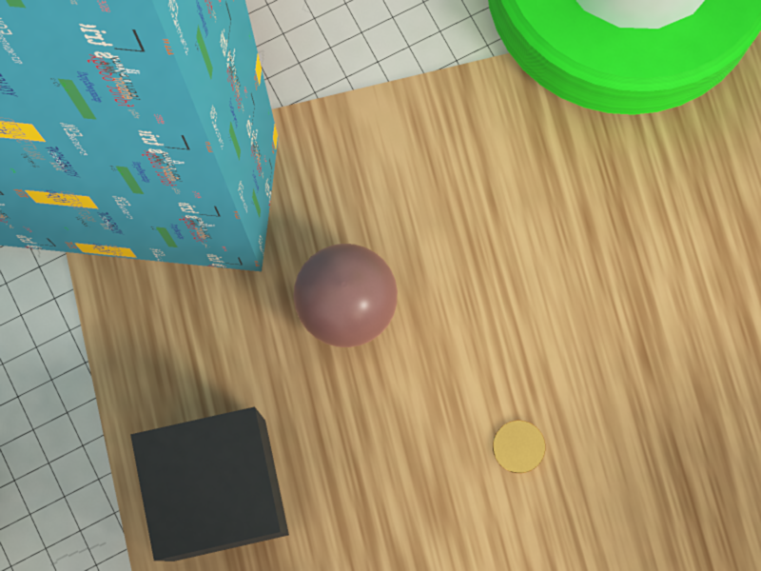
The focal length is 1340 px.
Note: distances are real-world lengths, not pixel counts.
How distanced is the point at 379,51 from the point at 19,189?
175 mm

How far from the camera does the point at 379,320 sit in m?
0.502

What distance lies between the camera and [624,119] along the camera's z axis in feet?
1.803

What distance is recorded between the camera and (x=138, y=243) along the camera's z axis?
1.667 feet

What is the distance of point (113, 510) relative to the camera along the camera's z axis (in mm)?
518

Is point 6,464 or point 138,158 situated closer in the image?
point 138,158

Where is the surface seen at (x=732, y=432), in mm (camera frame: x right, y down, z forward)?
(137, 57, 523)

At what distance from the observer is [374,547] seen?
1.687ft

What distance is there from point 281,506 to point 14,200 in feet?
0.488

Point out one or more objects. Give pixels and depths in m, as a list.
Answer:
- block (208, 485): 0.474 m

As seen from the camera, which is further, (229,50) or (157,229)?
(157,229)

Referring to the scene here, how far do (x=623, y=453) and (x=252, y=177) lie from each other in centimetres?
17.9

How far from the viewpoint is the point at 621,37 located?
52.0 centimetres

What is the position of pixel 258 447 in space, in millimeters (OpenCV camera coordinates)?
(-43, 58, 477)

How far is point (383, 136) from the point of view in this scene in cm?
54.8

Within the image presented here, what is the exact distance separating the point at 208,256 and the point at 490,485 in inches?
5.52

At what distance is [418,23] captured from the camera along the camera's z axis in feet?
1.835

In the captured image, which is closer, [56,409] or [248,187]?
[248,187]
